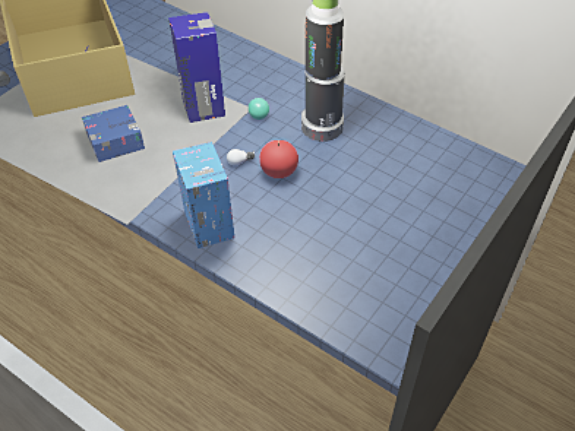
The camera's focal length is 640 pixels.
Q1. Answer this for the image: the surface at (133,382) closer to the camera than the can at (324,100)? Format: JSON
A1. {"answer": false}

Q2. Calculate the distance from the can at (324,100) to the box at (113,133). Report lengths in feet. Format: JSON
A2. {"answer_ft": 1.3}

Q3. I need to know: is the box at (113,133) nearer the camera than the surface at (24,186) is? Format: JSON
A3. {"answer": true}

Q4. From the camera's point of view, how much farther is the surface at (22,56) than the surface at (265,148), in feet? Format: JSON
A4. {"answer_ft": 0.9}

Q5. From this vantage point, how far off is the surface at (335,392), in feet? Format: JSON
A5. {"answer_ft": 5.6}

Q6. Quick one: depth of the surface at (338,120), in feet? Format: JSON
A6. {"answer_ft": 4.1}

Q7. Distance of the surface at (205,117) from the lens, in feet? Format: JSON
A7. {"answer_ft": 4.3}

